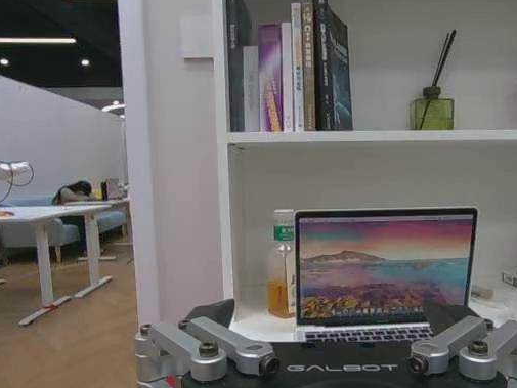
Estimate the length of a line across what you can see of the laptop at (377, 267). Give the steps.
Actual size ≈ 28.4 cm
Edge pixels: (296, 269), (471, 266)
Size in pixels = √((471 - 296)² + (269 - 266)²) = 175 px
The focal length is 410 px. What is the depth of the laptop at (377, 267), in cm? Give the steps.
Distance = focal length · actual size / size in pixels = 410 · 28.4 / 175 = 66.5 cm
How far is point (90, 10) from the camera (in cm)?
521.3
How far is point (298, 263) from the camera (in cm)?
63.4
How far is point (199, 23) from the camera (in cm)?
88.0
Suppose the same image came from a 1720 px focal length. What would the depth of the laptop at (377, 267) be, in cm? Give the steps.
Distance = focal length · actual size / size in pixels = 1720 · 28.4 / 175 = 279.1 cm
